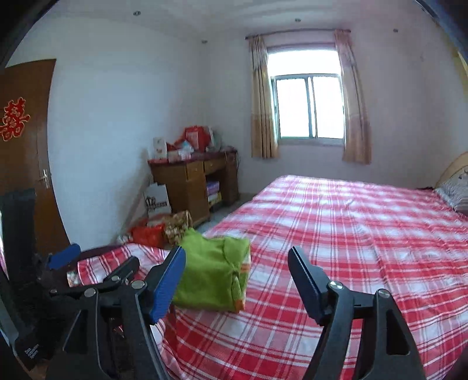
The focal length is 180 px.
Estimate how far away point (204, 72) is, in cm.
244.3
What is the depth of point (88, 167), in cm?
125.7
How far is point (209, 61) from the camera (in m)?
2.36
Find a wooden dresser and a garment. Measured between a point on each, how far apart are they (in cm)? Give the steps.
Wooden dresser: at (186, 178), depth ~ 176.0 cm
Garment: at (213, 281), depth ~ 38.1 cm
Offset across the image ~ 60.6 cm
Depth offset = 176.0 - 38.1 = 137.9 cm
Distance = sqrt(offset across the image**2 + depth offset**2) = sqrt(60.6**2 + 137.9**2) = 150.6 cm
